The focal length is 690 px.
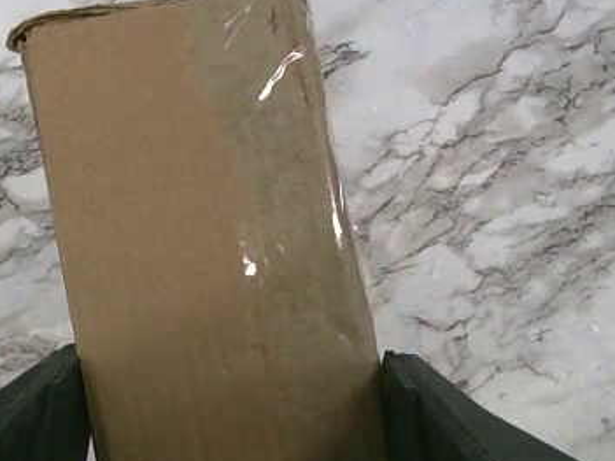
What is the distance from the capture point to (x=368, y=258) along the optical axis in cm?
33.5

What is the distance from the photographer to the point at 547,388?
34.0cm

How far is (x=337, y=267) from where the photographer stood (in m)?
0.142

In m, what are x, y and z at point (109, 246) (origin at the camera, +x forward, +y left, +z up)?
(0.137, 0.040, -0.003)

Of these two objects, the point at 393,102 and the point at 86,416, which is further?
the point at 393,102

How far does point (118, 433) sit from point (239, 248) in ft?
0.144

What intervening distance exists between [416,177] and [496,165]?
43 mm

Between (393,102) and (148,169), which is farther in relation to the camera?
(393,102)

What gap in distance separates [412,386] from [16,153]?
10.05 inches

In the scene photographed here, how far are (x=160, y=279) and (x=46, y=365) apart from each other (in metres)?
0.027

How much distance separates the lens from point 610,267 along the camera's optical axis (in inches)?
14.03

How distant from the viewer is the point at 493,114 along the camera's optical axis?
1.176 feet

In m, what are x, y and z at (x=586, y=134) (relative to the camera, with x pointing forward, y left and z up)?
(0.366, -0.143, 0.049)

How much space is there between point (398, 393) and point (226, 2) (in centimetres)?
8.8

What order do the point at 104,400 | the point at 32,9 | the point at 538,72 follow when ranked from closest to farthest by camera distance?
the point at 104,400, the point at 32,9, the point at 538,72

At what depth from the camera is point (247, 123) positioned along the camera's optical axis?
0.471 ft

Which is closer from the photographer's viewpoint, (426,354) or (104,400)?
(104,400)

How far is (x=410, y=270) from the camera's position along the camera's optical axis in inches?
13.30

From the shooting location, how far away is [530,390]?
339 millimetres

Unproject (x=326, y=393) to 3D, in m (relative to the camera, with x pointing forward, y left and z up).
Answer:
(0.136, -0.004, -0.033)

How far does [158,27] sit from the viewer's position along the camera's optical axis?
0.475 ft

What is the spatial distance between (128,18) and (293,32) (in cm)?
3.5

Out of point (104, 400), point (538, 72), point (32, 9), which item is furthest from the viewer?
point (538, 72)
